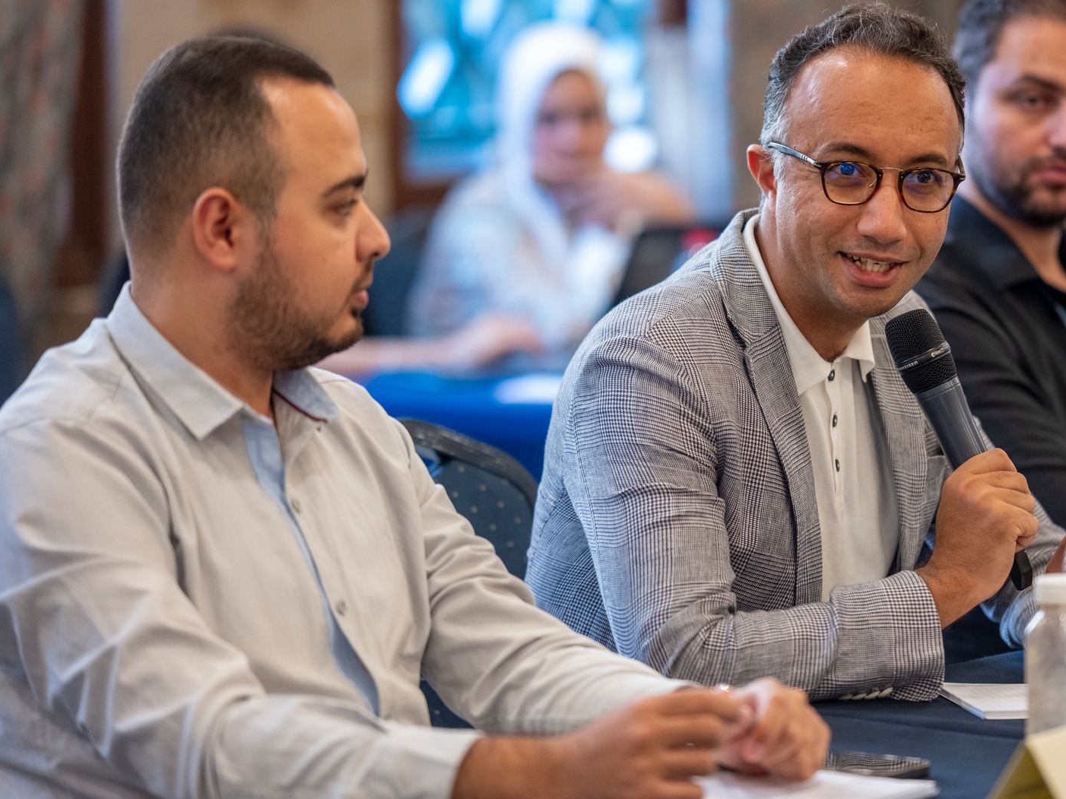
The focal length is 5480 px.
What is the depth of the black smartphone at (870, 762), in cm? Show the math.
Edge pixels: (825, 760), (930, 769)
Real span parallel to the image plane ≈ 8.2 cm
Apparent span = sqrt((930 - 825)^2 + (769 - 760)^2) = 105 px
Distance from the camera = focal length * real span / apparent span = 5480 * 8.2 / 105 = 428.0 cm
